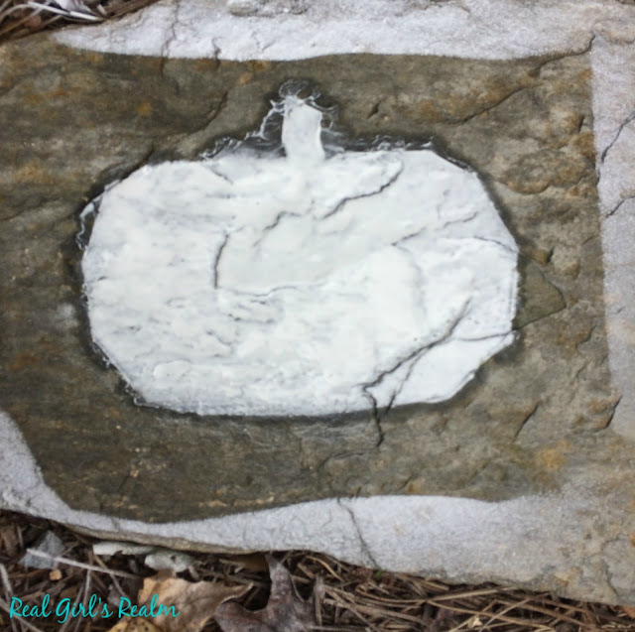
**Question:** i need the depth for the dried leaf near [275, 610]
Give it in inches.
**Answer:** Approximately 25 in.

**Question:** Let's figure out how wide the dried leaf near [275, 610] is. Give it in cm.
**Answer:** Probably around 6 cm.

